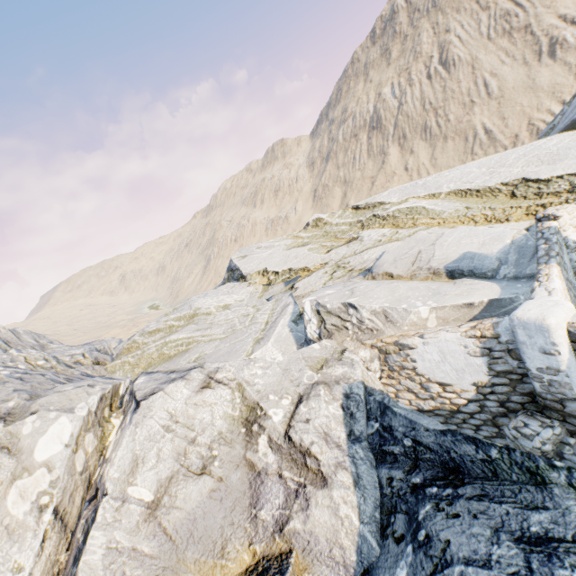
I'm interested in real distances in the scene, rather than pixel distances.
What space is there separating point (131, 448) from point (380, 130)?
62.7m

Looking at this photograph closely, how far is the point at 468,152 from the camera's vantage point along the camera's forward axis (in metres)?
38.6

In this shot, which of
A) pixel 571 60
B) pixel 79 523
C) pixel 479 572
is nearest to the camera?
pixel 479 572

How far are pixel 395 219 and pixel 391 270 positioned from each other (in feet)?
20.0

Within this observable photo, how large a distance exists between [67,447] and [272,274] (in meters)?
10.8

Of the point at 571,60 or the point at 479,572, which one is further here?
the point at 571,60

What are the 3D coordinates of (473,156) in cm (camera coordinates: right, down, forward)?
(2436, -1728, 3775)

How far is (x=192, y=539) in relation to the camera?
4.83 metres

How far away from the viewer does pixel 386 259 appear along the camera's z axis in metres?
10.1

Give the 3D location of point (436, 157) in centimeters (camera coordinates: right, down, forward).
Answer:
(2190, -1912, 4234)

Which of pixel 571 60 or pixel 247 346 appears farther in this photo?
pixel 571 60

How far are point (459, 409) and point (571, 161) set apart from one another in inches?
525

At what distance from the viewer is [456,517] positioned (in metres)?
3.93

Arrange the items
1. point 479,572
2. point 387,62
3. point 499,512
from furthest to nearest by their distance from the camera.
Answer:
point 387,62 > point 499,512 > point 479,572

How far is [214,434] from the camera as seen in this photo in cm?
577

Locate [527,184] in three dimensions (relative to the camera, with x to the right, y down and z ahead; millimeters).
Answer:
(10605, -4596, 12734)

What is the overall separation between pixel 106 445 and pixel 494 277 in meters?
11.0

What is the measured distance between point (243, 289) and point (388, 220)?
27.2 ft

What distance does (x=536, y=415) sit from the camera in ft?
17.7

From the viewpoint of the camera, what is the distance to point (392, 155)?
49750mm

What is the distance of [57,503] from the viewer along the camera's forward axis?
4930 mm

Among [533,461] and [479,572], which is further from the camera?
[533,461]

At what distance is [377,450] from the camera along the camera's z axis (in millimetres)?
5270
